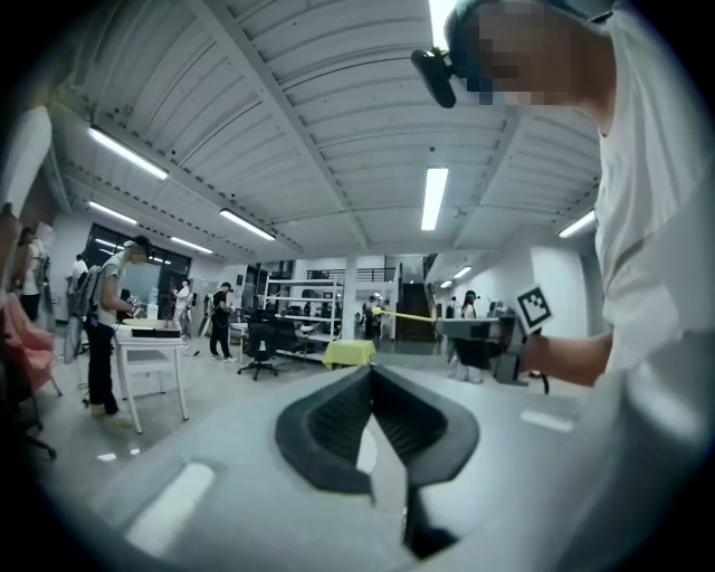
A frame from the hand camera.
[INFO] deeper object, pixel (491, 297) vs pixel (450, 231): pixel (491, 297)
[INFO] 3D dist pixel (242, 250) to pixel (311, 355) (centimetres): 374
[INFO] estimated depth of pixel (311, 355) (centimetres): 349
[INFO] pixel (342, 333) ↔ pixel (450, 231) distance (centimetres): 333
[INFO] pixel (327, 256) z-depth (centimetres): 426
[INFO] pixel (491, 297) ↔ pixel (273, 368) distance (centimetres): 535
[INFO] distance from camera to pixel (242, 250) (centimetres): 444
[INFO] pixel (273, 368) range from camera (centimetres): 274
